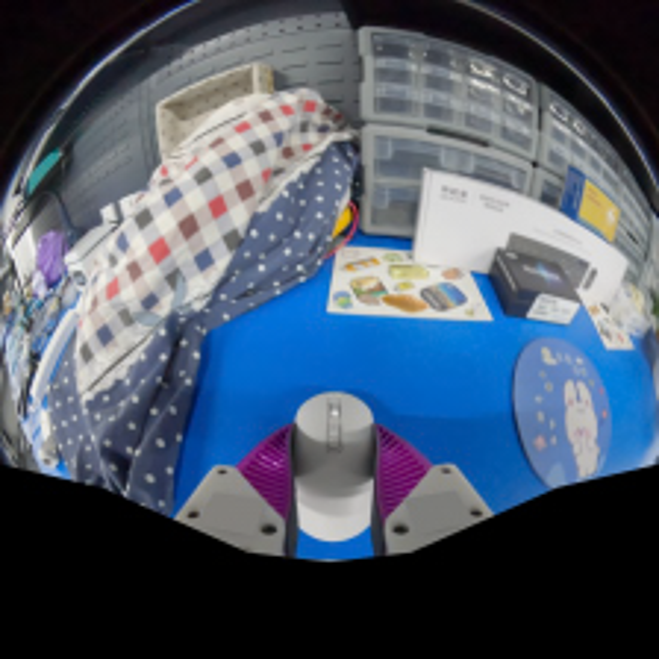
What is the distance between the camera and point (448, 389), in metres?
Looks like 0.223 m.

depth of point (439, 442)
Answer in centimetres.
18.9 cm, roughly.

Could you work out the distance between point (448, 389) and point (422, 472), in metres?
They're about 0.151 m apart.

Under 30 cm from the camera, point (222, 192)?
Yes

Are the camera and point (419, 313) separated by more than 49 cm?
No

